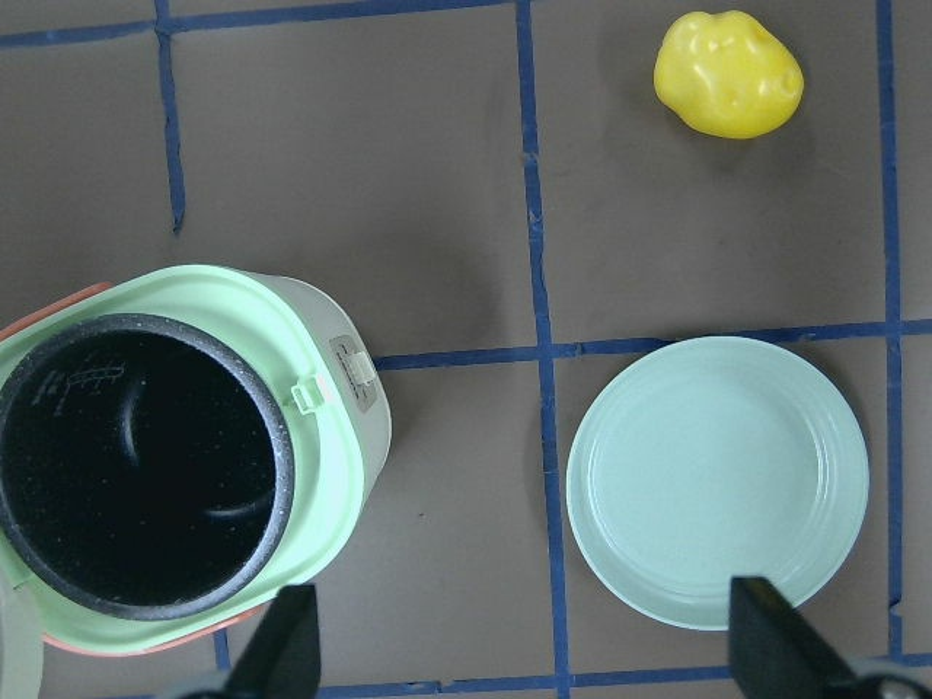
The forward offset of the plate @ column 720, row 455 from the gripper's fingertips along the gripper's axis is 30.0 cm.
The black inner pot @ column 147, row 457 lies to the gripper's left.
Relative to the gripper, the plate is on the right.
To be level with the black inner pot, the gripper must still advance 24.4 cm.
